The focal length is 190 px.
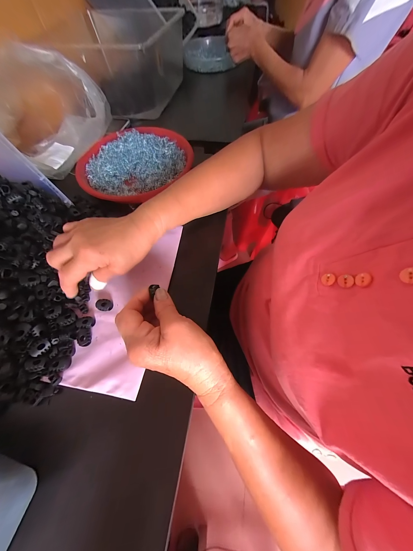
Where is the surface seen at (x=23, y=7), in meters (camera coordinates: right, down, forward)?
(-0.401, -0.585, 0.413)

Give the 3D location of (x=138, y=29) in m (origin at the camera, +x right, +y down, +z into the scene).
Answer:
(-0.207, -0.750, 0.577)

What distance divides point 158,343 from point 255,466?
0.480 ft

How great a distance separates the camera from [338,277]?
0.178 metres

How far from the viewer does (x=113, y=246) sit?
22.2 cm

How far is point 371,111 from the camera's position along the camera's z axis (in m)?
0.175

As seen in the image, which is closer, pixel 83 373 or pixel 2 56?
pixel 83 373

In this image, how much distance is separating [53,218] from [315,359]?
402 millimetres

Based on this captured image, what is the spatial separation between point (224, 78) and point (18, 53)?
584 millimetres

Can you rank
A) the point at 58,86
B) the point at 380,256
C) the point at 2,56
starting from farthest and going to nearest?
the point at 58,86
the point at 2,56
the point at 380,256

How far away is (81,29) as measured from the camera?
0.527m

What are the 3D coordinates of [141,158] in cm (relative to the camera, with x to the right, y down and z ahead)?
(-13.2, -23.7, 38.3)

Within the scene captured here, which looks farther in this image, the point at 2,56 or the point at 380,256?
the point at 2,56

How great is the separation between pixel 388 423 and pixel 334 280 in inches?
4.25

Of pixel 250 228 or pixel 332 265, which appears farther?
pixel 250 228

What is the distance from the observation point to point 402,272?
14.2 centimetres

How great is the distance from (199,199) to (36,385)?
0.310 m

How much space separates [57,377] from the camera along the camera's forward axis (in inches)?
8.99

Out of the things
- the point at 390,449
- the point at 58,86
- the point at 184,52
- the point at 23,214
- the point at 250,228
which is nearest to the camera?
the point at 390,449

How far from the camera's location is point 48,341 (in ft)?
0.779

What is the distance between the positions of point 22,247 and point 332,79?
0.799 m

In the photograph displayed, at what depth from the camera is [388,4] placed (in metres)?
0.382

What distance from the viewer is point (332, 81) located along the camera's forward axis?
505 millimetres
